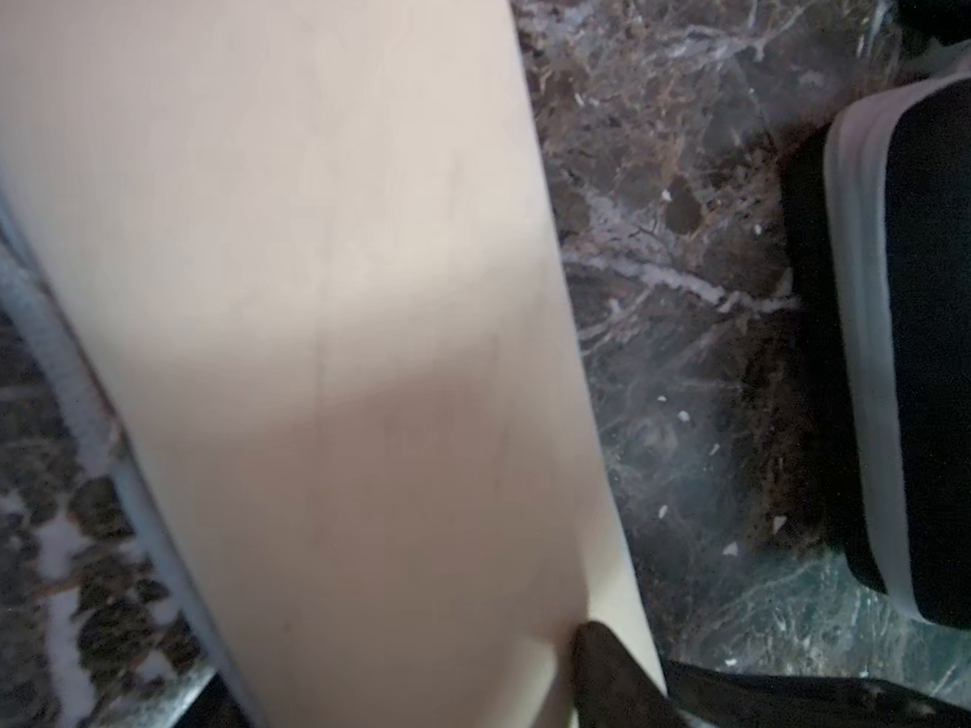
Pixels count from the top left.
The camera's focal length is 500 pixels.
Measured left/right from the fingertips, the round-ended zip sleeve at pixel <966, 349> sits 0.17 m right.
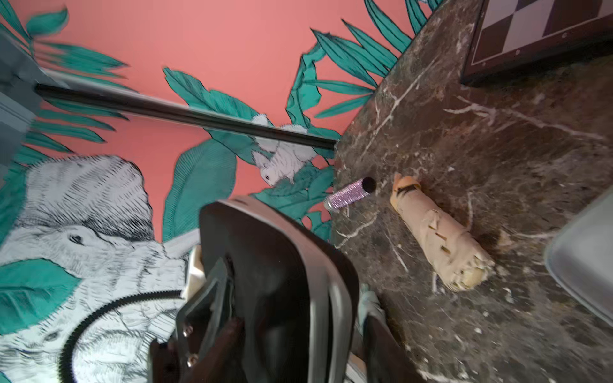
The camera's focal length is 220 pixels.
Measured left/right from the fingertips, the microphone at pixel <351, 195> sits 0.11 m right.
